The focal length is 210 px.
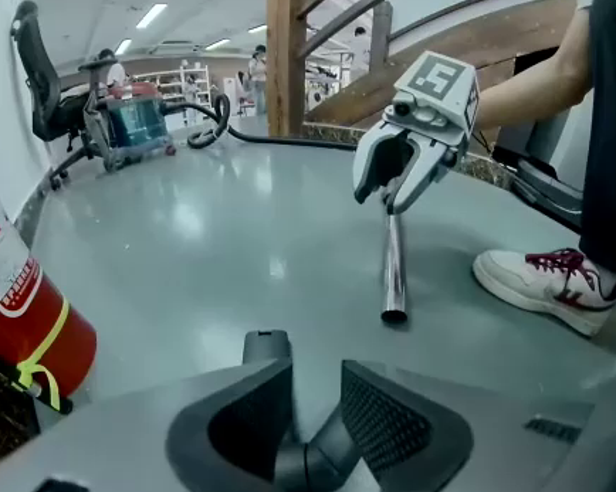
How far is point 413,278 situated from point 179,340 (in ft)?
1.127

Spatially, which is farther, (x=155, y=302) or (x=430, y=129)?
(x=155, y=302)

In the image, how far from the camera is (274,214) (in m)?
0.475

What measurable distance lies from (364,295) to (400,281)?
57mm

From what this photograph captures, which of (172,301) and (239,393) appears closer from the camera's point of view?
(239,393)

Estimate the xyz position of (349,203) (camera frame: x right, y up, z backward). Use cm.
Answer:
(10.5, 10.8, -52.9)

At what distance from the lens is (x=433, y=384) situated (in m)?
0.064

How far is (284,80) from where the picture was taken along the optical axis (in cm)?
98.0

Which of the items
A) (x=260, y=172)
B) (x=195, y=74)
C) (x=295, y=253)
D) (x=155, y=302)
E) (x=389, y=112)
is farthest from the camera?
(x=195, y=74)

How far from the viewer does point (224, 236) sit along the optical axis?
405 mm

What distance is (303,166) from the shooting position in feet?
2.584

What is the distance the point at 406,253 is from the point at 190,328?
36.4cm

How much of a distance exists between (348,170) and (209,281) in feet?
2.070

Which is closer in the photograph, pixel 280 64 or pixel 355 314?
pixel 355 314

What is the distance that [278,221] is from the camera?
447 millimetres

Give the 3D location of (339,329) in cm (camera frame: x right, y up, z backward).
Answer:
(3.8, -10.1, -24.4)

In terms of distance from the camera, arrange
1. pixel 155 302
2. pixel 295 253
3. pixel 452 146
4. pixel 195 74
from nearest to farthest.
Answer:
pixel 452 146 < pixel 155 302 < pixel 295 253 < pixel 195 74

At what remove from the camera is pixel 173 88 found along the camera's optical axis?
376.8 cm

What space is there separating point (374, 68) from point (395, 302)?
1114 mm

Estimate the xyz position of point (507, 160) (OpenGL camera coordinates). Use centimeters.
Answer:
(89.6, 40.4, -71.9)

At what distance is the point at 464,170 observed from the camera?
0.824 meters

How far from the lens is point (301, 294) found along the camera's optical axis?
29.1 cm

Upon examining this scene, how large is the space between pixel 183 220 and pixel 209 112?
1102mm
